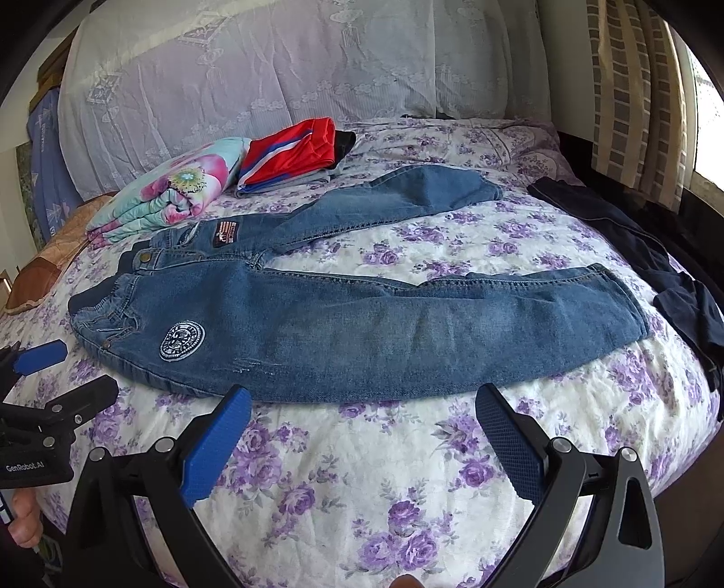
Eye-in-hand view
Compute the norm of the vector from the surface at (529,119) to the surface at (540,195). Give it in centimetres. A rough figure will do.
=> 46 centimeters
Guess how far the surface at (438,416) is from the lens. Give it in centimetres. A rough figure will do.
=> 17 centimeters
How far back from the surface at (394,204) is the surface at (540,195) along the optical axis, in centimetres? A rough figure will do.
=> 8 centimeters
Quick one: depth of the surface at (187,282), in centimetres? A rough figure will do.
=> 29 centimeters
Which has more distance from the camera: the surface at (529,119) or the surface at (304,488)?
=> the surface at (529,119)
